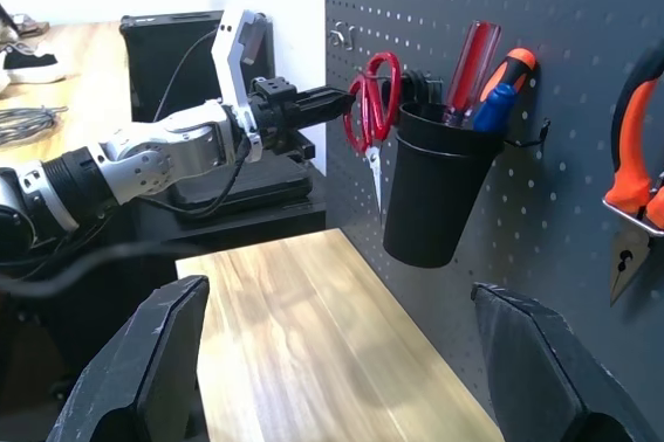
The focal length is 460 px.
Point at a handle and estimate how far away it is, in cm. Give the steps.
Pixel: (629, 194)
Edge pixels: (622, 209), (650, 46)
Size in pixels = sqrt((650 - 622)**2 + (209 - 46)**2) = 165 px
Physical size ~ 8.5 cm
Depth = focal length * physical size / size in pixels = 460 * 8.5 / 165 = 23.7 cm
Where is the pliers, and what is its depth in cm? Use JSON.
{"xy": [650, 206], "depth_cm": 25.2}
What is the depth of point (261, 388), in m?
0.535
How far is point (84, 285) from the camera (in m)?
0.970
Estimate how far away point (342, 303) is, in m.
0.658
